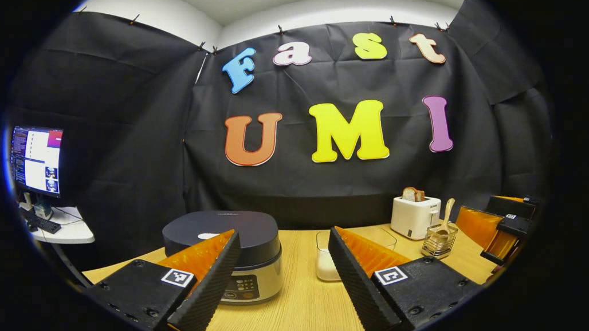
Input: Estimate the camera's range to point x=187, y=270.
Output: roughly 7.7 cm
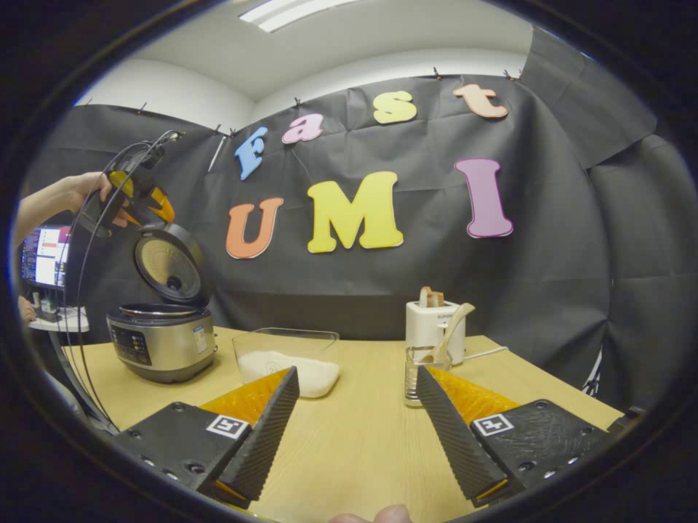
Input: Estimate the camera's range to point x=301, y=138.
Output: roughly 100.5 cm
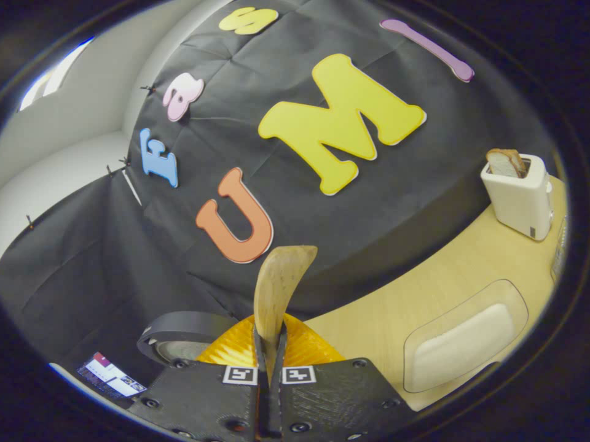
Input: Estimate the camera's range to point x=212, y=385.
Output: roughly 4.6 cm
